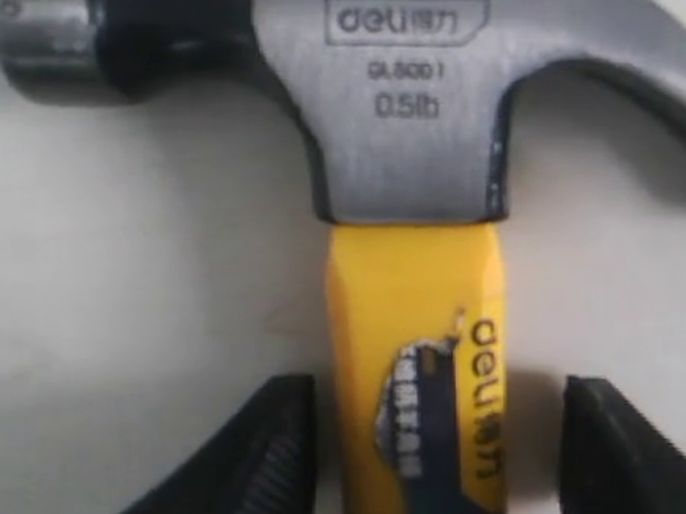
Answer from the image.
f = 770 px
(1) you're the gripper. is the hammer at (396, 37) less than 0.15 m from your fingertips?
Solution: yes
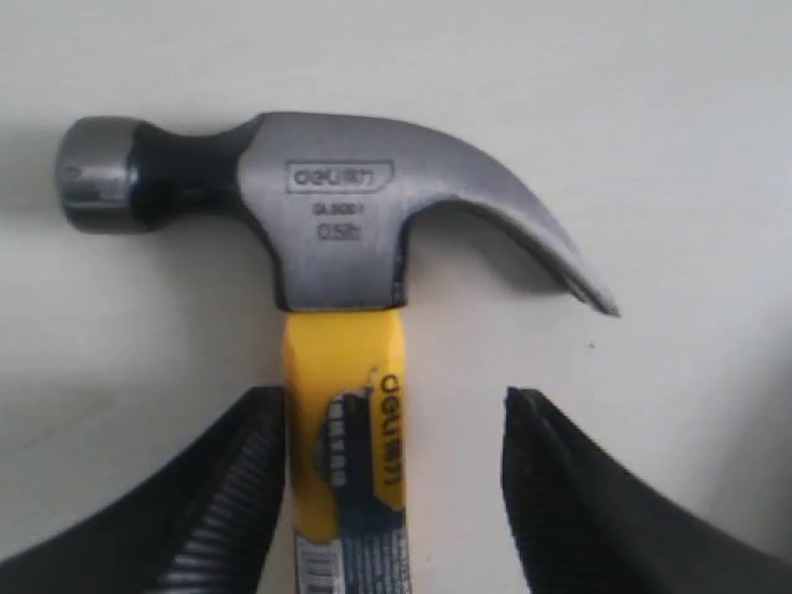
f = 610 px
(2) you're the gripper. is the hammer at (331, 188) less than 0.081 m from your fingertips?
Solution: yes
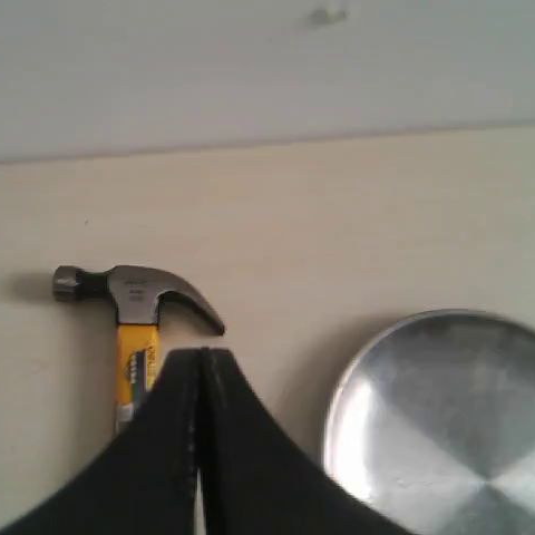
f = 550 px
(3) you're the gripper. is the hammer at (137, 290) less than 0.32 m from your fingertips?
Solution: yes
